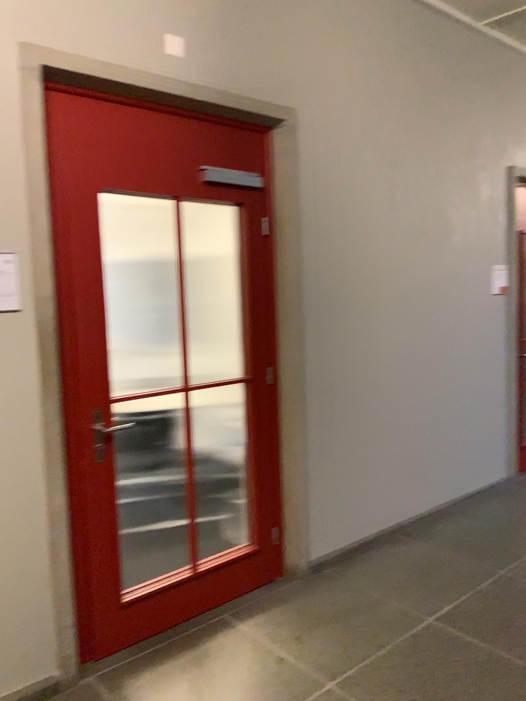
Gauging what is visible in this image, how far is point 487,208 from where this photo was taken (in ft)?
14.5

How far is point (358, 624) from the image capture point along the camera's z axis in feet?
8.77

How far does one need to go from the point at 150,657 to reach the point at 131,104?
237cm

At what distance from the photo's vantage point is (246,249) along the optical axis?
2955mm

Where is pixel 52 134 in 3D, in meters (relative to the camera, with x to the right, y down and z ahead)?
(-0.81, -0.81, 2.26)

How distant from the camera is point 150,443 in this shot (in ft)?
13.0

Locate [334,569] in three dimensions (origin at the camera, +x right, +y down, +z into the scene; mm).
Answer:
(399, 1252, 3213)

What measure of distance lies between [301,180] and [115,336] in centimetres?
133

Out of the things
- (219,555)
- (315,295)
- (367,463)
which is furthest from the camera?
(367,463)

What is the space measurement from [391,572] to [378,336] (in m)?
1.34

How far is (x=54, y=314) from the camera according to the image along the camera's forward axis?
2246 mm

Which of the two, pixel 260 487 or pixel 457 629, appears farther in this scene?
pixel 260 487

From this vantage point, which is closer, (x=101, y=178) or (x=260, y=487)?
(x=101, y=178)

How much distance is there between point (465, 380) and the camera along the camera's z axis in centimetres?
427

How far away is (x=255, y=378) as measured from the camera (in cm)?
300

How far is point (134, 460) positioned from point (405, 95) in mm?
2946

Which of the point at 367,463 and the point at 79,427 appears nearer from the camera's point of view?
the point at 79,427

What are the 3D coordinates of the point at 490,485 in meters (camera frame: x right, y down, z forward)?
(1.78, 1.11, 4.54)

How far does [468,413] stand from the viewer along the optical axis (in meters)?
4.31

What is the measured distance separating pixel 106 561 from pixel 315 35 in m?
2.81

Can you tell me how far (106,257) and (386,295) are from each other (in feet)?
6.06

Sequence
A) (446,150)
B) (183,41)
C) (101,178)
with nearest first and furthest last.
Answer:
(101,178) < (183,41) < (446,150)

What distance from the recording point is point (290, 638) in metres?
2.57
